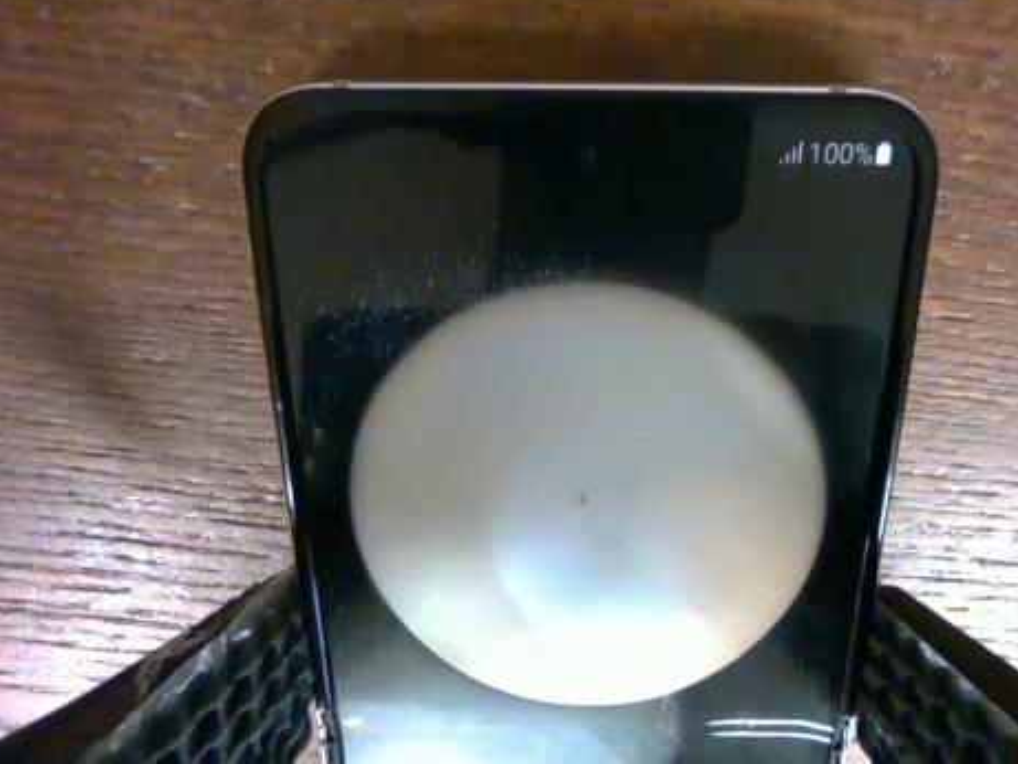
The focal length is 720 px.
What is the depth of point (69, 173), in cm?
8.0
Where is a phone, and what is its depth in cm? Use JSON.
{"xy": [734, 199], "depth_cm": 7.0}
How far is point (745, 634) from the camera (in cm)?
7.9
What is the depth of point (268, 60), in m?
0.08
